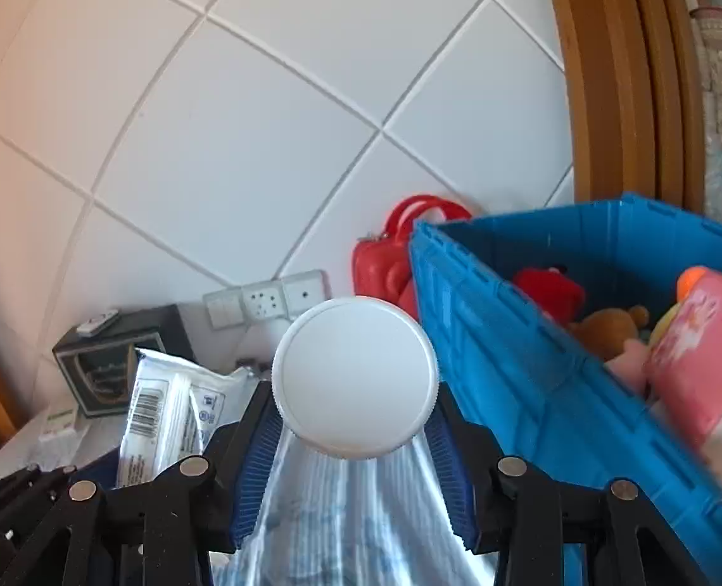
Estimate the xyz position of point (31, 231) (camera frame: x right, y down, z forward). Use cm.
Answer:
(-70.3, -12.9, 60.8)

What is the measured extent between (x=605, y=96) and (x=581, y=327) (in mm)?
535

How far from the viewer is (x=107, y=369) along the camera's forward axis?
0.64m

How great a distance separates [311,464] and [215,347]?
37.4 centimetres

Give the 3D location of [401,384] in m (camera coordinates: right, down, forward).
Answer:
(0.010, 0.022, 0.094)

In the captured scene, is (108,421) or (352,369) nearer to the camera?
(352,369)

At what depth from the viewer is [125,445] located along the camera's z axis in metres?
0.17

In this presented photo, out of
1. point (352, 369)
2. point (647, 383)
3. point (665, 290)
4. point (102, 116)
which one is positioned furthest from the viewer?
point (102, 116)

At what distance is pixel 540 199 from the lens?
2.709 ft

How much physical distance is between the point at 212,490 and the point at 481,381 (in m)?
0.29

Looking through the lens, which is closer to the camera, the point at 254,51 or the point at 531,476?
the point at 531,476

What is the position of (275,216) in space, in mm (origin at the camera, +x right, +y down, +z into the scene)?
(-162, -145, 725)

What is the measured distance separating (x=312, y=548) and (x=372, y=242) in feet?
1.67

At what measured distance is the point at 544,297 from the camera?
47.7 cm

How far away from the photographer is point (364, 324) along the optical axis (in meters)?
0.10

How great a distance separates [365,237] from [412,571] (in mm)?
551

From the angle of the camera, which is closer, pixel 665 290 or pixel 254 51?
pixel 665 290

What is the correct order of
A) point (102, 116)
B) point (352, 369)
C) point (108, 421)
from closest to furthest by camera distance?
point (352, 369)
point (102, 116)
point (108, 421)

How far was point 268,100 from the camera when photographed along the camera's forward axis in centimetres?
64.2

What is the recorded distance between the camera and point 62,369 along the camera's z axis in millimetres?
617

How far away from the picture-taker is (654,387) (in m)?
0.24

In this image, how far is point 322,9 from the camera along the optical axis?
594mm

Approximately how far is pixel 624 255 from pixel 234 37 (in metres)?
0.80
